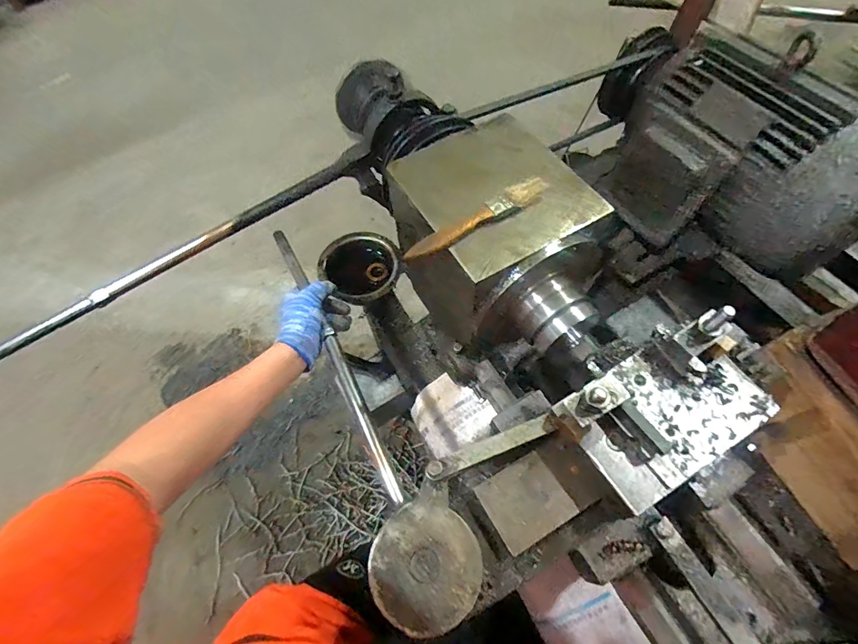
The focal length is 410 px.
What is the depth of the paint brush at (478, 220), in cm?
38.1
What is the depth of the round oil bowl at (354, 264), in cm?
67.2
